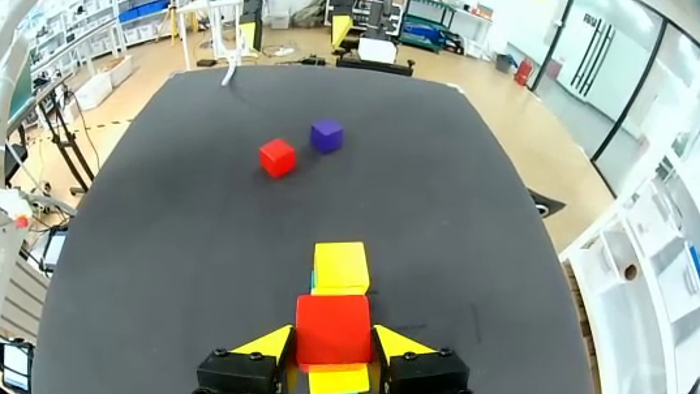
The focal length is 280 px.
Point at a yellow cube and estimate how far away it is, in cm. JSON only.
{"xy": [342, 274], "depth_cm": 15.8}
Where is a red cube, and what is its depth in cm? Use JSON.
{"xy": [278, 157], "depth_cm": 29.8}
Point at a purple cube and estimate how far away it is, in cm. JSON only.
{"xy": [327, 133], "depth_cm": 33.3}
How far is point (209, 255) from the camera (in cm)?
24.7
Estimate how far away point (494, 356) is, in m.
0.217
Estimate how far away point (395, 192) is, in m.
0.322
